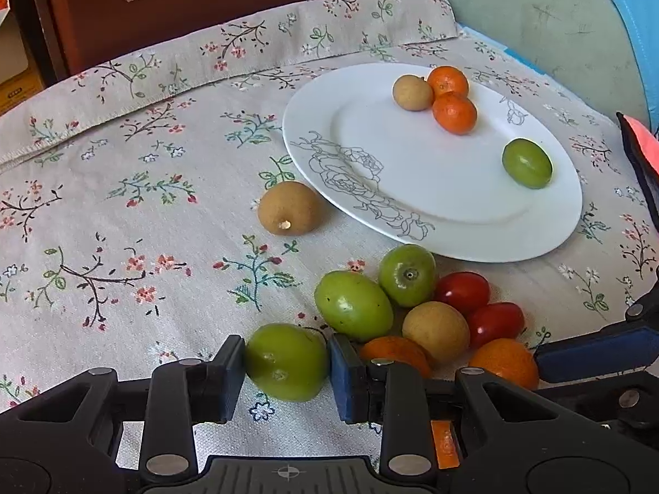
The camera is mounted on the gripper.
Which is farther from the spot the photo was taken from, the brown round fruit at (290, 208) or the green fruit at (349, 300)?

the brown round fruit

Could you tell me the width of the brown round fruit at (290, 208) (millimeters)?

32 millimeters

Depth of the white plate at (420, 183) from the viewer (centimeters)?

23.5 centimeters

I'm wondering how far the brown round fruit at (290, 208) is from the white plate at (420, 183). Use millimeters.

87 millimeters

